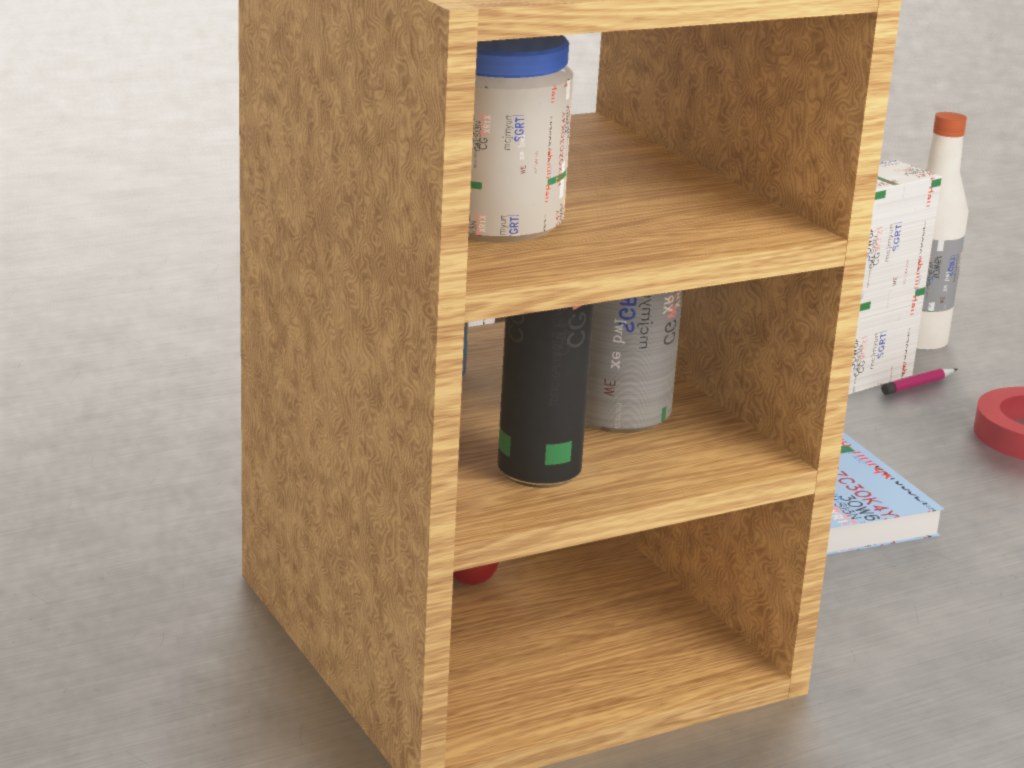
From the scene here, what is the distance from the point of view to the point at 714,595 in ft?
4.379

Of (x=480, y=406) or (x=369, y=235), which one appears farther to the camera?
(x=480, y=406)

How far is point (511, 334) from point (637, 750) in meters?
0.289

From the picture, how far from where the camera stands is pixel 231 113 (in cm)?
252.1

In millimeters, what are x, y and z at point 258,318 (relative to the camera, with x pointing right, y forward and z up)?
(-172, 1272, 44)

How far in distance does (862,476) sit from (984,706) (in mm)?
302

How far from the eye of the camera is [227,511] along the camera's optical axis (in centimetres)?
147.8

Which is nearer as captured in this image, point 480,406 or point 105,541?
point 480,406

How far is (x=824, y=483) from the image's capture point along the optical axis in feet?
3.969

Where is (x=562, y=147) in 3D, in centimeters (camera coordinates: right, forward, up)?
(3.0, 110.0, 13.9)

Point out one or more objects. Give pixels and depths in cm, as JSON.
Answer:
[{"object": "pen", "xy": [915, 380], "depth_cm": 177.2}]

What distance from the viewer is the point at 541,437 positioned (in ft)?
3.745

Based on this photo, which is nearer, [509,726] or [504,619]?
[509,726]

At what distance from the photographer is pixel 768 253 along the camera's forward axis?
111.4 cm

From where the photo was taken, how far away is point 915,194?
170.9 centimetres

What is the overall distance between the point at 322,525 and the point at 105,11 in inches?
79.10

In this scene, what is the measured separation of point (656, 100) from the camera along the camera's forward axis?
4.282ft

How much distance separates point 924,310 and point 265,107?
870 millimetres
